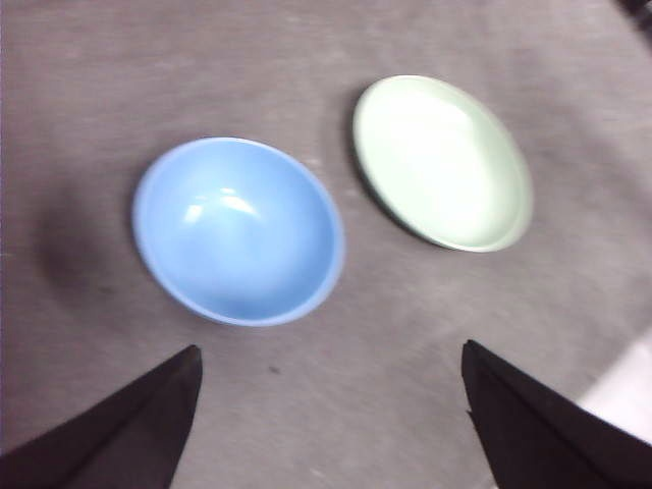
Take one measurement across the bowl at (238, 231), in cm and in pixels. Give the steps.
True size ≈ 14.5 cm
Opposite edges: (133, 231), (342, 231)
Apparent size = 342 - 133 = 209 px
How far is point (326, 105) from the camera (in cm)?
45.7
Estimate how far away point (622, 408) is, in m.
0.457
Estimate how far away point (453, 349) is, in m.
0.403
